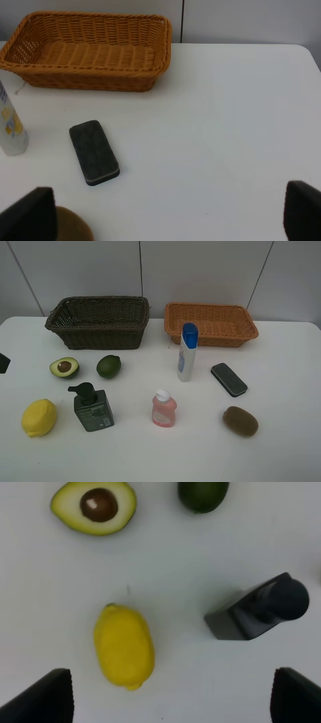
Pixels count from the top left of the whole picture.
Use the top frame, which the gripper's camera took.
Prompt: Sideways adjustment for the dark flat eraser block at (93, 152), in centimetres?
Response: Left by 10.0 centimetres

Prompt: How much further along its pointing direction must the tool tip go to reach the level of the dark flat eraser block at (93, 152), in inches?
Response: 11.7 inches

